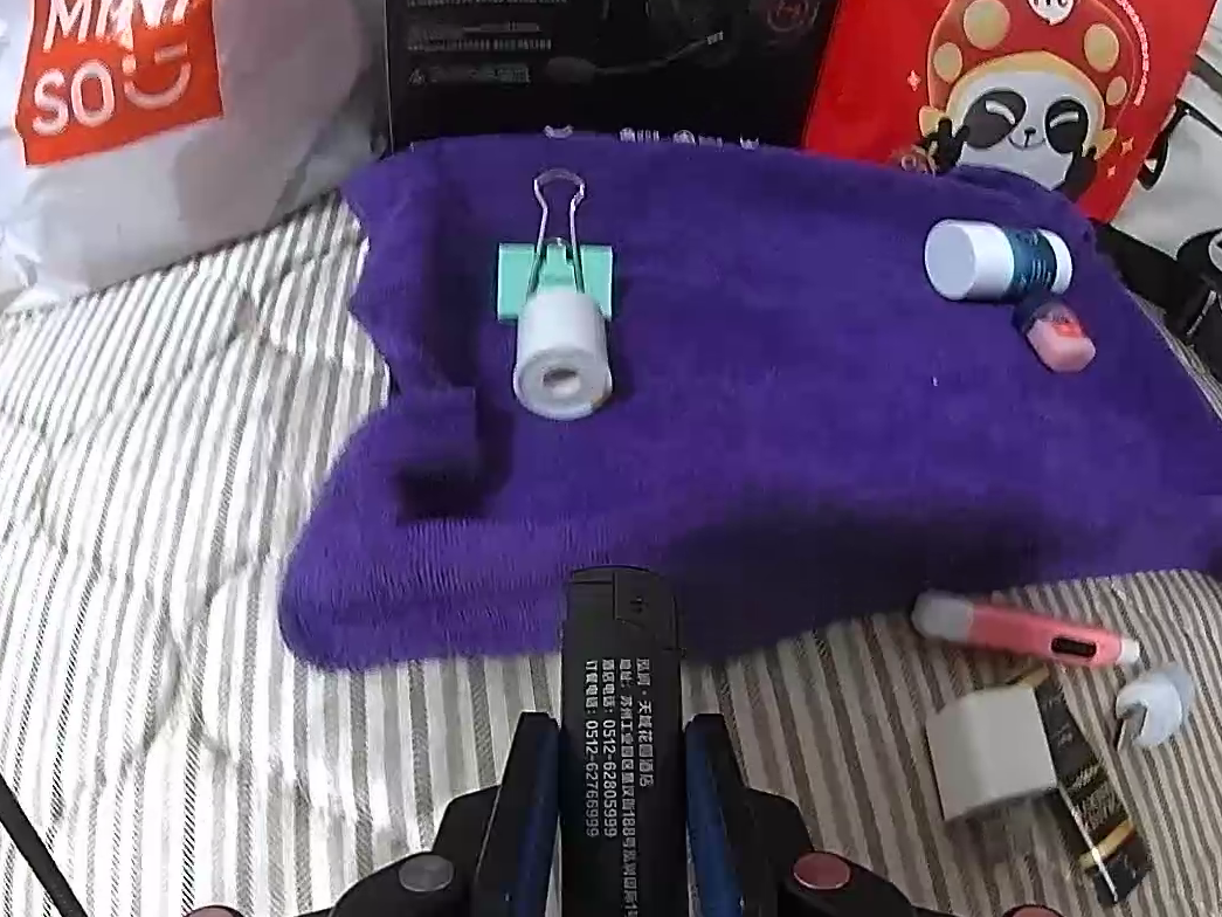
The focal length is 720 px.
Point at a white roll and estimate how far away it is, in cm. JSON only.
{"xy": [561, 365], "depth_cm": 20.9}
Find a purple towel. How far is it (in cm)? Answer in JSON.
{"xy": [815, 440], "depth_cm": 23.2}
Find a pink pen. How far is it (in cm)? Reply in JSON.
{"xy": [978, 625], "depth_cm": 18.7}
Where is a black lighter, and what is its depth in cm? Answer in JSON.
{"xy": [620, 766], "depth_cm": 11.3}
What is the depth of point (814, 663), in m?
0.192
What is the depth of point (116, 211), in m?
0.216
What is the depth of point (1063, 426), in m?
0.257
